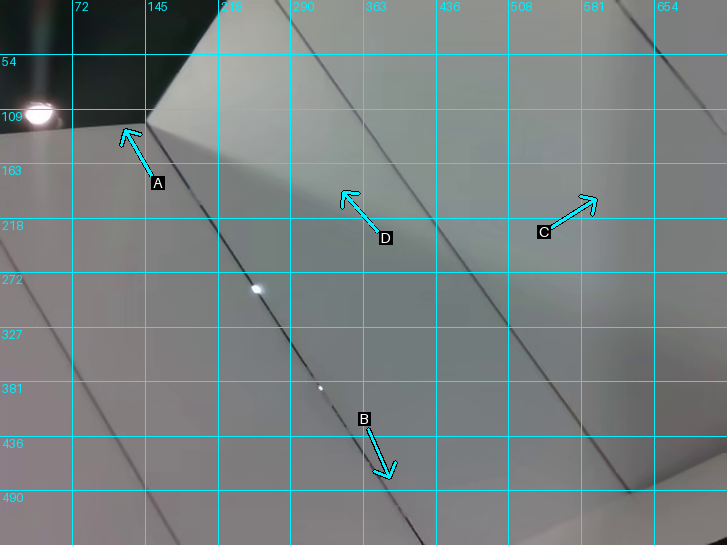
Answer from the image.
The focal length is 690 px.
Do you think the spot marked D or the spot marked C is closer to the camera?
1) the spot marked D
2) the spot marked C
2
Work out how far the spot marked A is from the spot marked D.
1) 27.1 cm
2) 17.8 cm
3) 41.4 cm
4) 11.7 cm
3
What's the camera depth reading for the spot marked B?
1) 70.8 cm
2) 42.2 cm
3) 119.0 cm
3
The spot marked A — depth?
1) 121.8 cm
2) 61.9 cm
1
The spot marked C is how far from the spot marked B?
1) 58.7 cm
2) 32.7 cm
1
